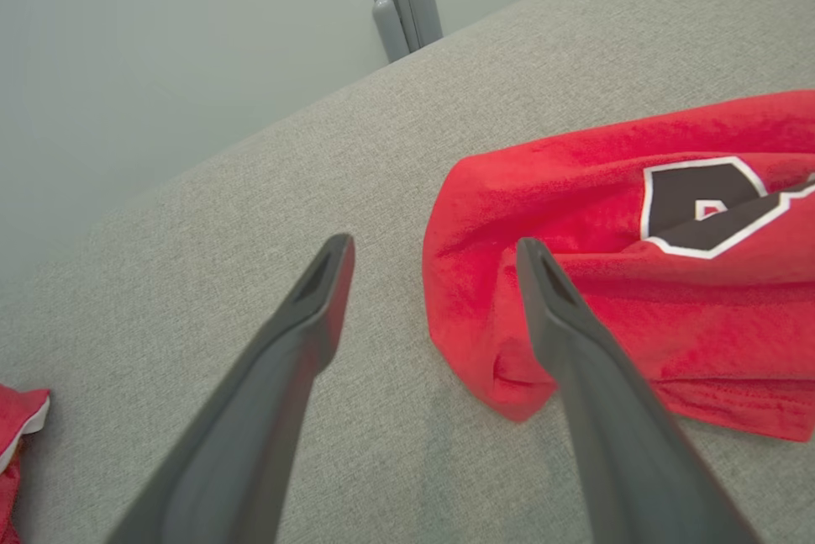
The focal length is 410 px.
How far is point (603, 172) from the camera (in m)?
0.177
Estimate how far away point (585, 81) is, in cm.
30.5
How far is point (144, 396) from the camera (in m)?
0.247
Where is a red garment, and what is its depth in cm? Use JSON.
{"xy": [769, 297], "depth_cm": 15.3}
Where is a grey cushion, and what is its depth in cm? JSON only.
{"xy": [697, 21], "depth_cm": 31.8}
